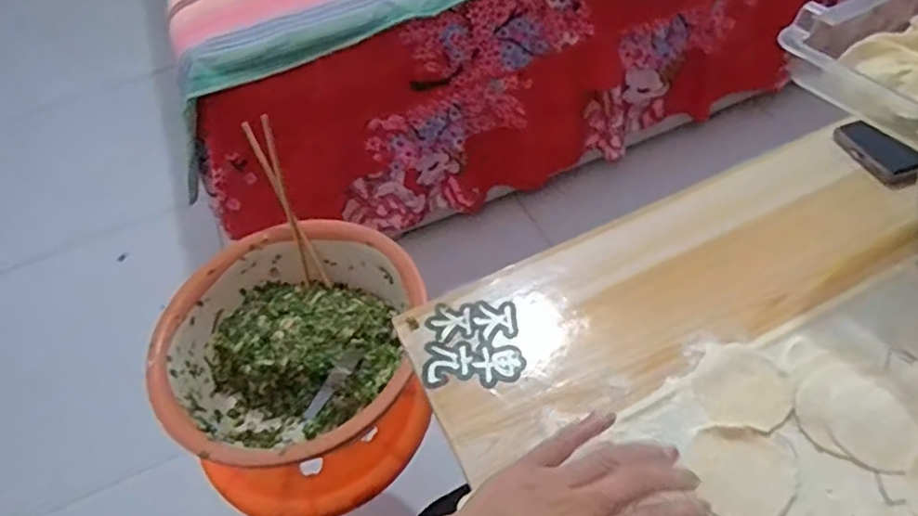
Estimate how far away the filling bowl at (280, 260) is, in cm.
70.5
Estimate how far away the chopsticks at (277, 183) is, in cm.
74.7
